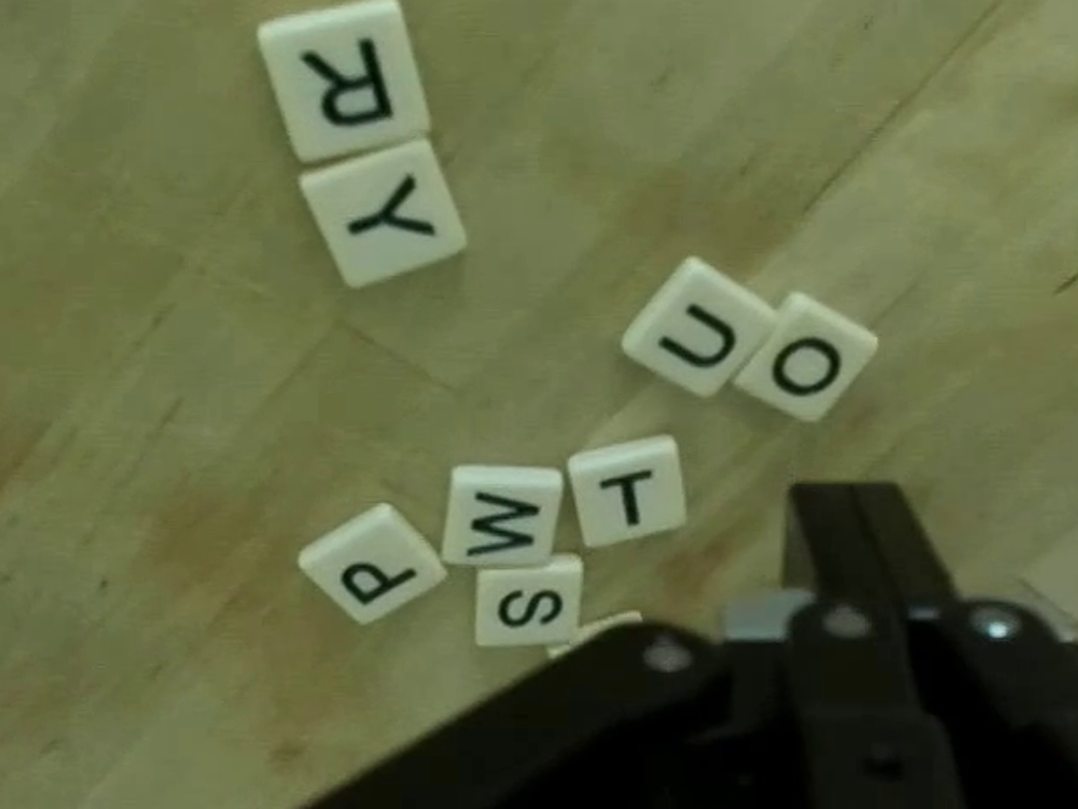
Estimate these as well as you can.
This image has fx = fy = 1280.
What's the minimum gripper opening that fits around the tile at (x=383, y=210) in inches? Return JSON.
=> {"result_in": 0.7}
